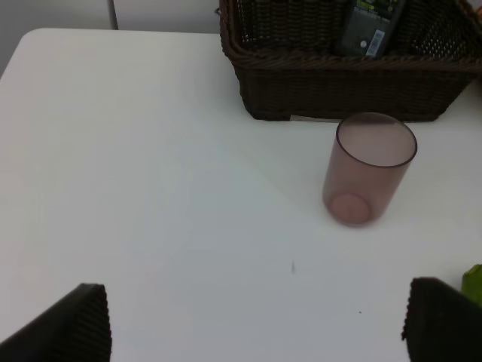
Q1. Determine the left-right offset of the mauve cup from the fingertips. (in inches)
A1. Roughly 4.6 inches right for the mauve cup.

Q2. if the hand moves 4.2 inches straight ahead, does it still fall short of the green fruit
A2. yes

Q3. In the direction the gripper is pointing, how far off is the mauve cup, in inches?
A3. 11.8 inches.

Q4. Please say if the green fruit is on the left or right of the tool.
A4. That's right.

